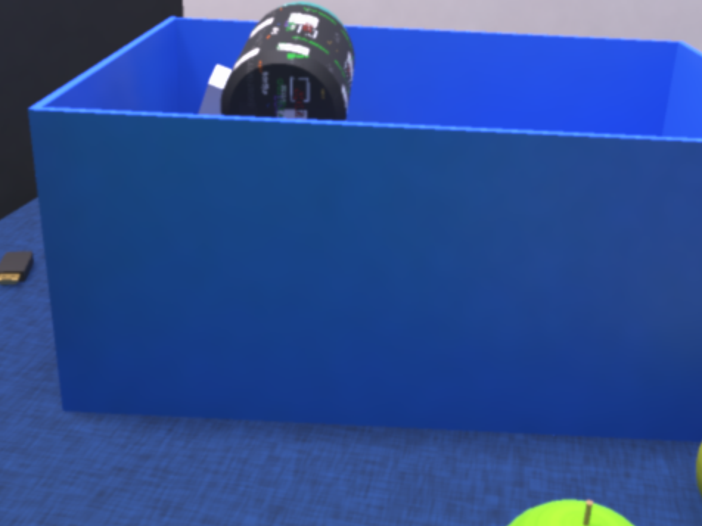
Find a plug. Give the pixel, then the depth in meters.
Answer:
(14, 267), 0.658 meters

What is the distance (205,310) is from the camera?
476 millimetres

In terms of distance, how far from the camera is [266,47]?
517 millimetres

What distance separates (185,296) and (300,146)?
0.337ft

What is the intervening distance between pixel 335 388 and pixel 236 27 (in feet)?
1.123

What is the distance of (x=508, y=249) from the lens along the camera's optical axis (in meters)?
0.455

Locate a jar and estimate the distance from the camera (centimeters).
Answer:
(292, 67), 50.9 centimeters

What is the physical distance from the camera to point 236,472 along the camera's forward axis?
1.505 ft

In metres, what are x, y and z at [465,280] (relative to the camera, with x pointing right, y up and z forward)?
(0.059, -0.009, 0.463)

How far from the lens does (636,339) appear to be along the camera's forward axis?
0.471 m

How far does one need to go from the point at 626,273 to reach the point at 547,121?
29.5cm

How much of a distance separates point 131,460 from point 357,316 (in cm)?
13.7

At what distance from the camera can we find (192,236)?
460mm

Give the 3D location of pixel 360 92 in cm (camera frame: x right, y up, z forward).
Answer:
(0.8, 13.7, 72.4)

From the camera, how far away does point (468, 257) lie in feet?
1.500

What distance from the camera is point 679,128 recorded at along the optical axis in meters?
0.685
